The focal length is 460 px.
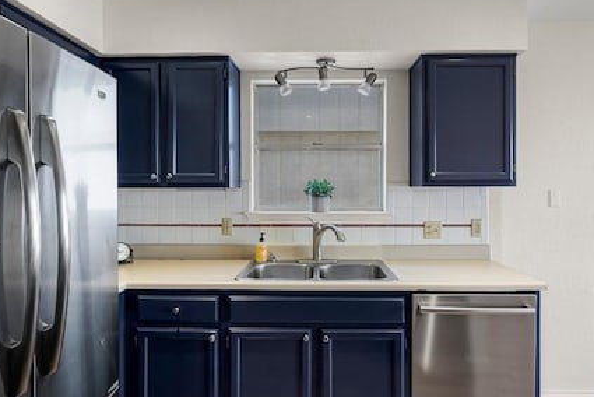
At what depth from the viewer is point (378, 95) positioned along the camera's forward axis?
9.41 feet

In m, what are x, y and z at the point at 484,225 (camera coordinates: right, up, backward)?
(1.15, -0.17, -2.78)

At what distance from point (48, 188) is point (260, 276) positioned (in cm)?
165

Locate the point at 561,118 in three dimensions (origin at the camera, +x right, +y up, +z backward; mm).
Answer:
(1634, 497, -2771)

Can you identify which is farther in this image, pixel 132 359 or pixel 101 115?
pixel 132 359

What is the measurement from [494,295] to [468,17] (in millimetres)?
1438

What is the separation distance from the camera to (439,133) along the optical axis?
247 centimetres

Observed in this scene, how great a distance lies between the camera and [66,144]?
1.28 metres

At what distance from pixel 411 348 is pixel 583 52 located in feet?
6.91

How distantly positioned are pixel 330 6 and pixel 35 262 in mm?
1966

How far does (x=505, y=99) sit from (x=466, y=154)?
1.16ft

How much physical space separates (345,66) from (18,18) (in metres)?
1.65

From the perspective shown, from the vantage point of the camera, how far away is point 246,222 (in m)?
2.90

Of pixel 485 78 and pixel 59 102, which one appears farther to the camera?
pixel 485 78

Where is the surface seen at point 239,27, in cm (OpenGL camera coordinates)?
(-31, 93, -248)

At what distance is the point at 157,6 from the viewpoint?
2.50m

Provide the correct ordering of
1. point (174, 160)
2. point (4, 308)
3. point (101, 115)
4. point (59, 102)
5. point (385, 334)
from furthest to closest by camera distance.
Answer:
point (174, 160), point (385, 334), point (101, 115), point (59, 102), point (4, 308)

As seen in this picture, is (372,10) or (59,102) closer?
(59,102)

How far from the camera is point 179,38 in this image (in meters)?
2.51

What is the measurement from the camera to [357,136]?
9.51 ft

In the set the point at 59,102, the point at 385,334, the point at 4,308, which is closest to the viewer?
the point at 4,308

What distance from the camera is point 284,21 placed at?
96.9 inches

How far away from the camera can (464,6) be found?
239 centimetres
